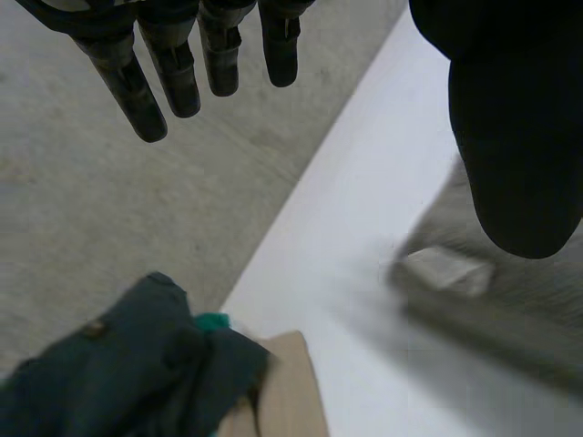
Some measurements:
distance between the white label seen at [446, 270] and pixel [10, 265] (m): 0.640
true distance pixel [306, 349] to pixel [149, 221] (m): 0.409
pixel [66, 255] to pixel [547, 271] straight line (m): 0.649
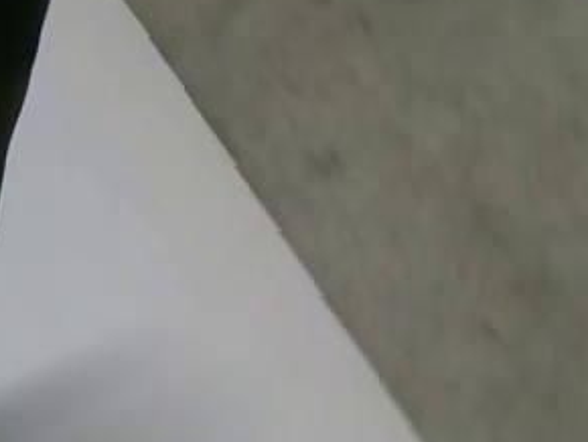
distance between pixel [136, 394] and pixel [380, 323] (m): 0.313
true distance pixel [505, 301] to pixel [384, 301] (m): 0.106
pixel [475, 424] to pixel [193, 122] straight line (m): 0.360
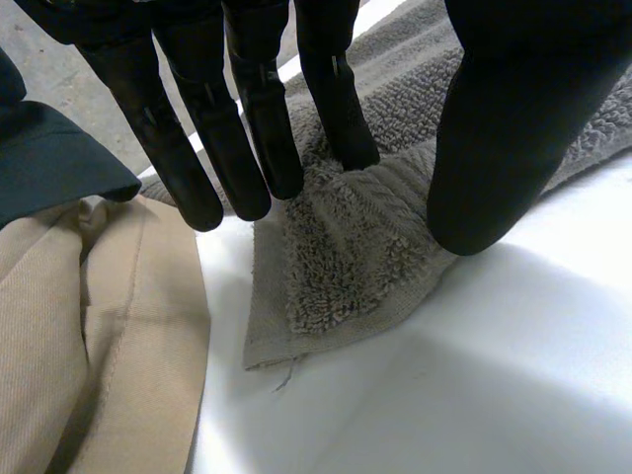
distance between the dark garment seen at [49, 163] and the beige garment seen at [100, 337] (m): 0.083
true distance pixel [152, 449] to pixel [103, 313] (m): 0.056
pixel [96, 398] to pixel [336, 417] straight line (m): 0.076
